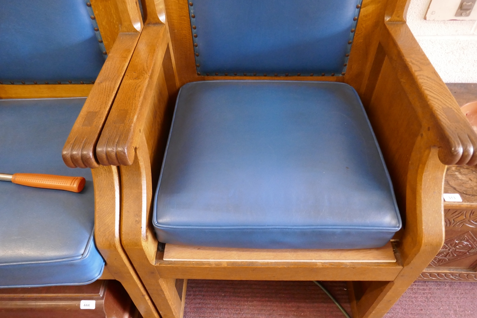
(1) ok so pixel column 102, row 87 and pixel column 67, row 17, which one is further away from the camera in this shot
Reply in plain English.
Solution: Probably pixel column 67, row 17.
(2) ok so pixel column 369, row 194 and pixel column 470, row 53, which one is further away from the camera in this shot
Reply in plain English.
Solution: Probably pixel column 470, row 53.
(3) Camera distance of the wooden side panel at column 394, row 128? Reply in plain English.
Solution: Roughly 0.986 meters from the viewpoint.
